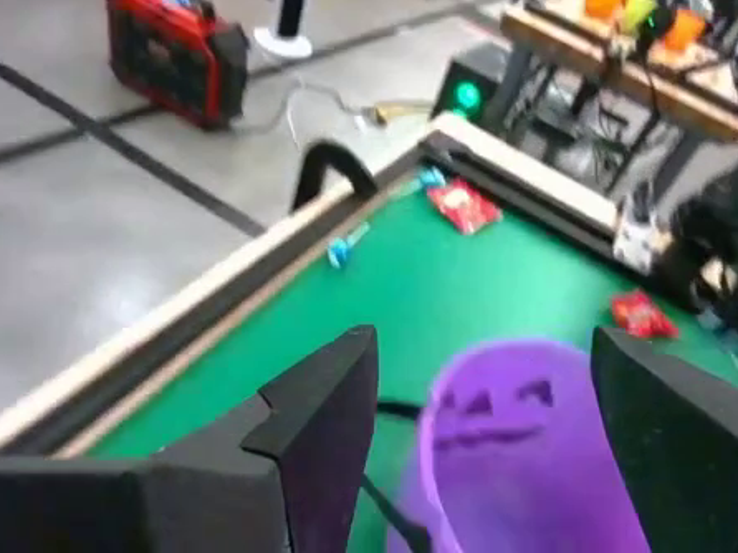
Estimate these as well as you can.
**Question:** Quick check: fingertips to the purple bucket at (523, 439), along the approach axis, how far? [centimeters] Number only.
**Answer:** 22.7

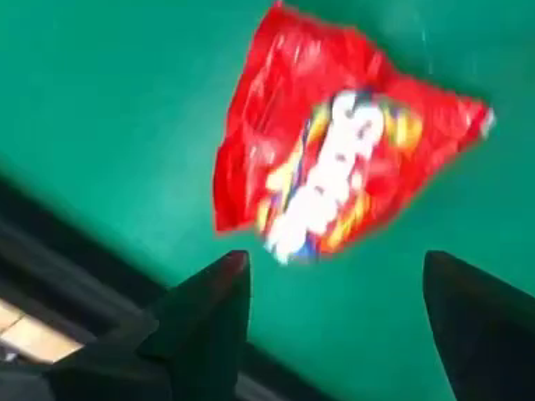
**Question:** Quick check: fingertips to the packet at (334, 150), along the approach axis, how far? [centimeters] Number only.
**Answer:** 2.6

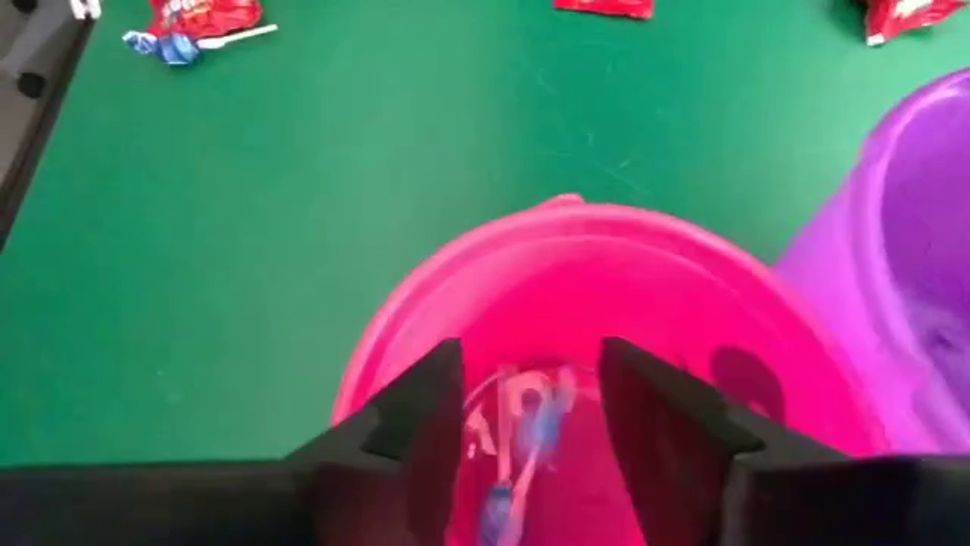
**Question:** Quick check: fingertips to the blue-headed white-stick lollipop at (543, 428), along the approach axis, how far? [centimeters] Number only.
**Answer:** 9.1

